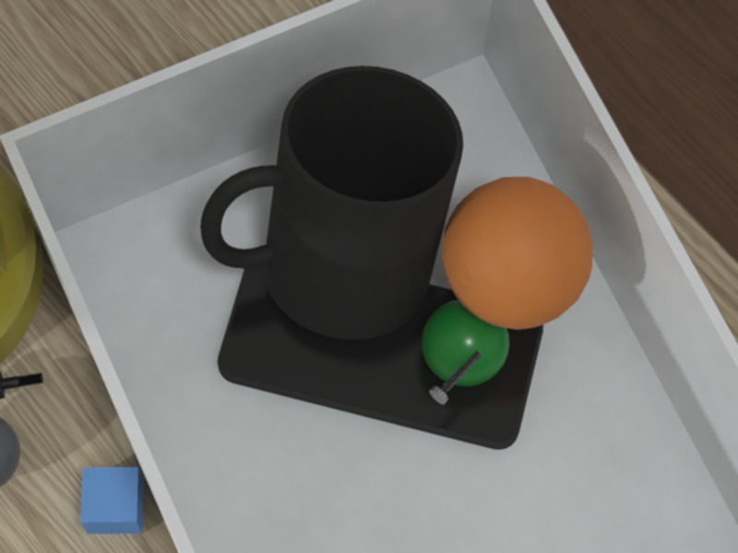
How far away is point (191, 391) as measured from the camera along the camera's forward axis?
93.2cm

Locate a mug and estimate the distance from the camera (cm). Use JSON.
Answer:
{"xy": [338, 237], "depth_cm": 85.3}

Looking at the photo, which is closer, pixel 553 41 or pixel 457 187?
pixel 553 41

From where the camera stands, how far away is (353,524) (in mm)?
910

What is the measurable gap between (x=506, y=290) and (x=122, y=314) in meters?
0.211

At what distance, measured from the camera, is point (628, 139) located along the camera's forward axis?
171.6 cm

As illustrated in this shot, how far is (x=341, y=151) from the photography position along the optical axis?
0.926m

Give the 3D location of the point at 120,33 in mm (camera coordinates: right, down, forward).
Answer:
(-134, -131, 1003)

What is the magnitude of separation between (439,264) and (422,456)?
0.335 ft

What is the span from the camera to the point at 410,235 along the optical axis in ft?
2.813

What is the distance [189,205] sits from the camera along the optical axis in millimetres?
966

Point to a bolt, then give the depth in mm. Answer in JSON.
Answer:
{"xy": [454, 379], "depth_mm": 883}

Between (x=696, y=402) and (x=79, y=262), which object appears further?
(x=79, y=262)

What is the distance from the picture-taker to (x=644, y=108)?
172.7 cm

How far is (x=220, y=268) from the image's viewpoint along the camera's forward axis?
3.133ft

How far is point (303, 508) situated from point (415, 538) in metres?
0.057

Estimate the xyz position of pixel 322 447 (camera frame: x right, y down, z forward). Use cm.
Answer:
(-2.3, 8.5, 92.3)

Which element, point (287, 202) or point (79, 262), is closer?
point (287, 202)

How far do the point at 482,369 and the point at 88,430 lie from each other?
20.0cm
